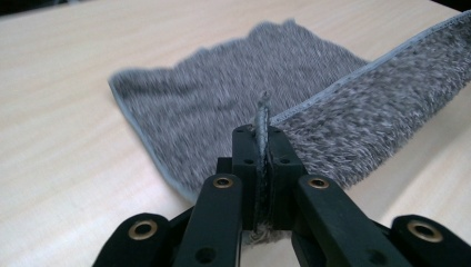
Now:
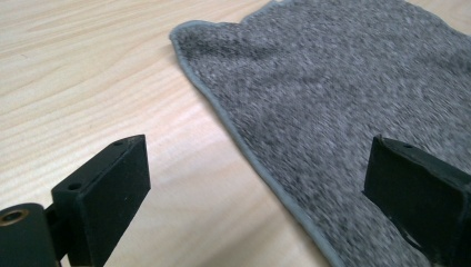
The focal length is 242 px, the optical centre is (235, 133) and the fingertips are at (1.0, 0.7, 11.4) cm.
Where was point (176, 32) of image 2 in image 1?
[112, 79]
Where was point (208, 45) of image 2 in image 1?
[140, 87]
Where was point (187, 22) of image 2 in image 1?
[121, 70]
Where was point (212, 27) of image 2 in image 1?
[145, 72]
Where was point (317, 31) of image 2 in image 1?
[237, 69]
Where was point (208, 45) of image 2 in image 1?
[140, 87]
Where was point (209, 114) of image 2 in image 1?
[137, 142]
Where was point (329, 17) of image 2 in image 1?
[250, 56]
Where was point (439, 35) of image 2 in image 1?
[343, 63]
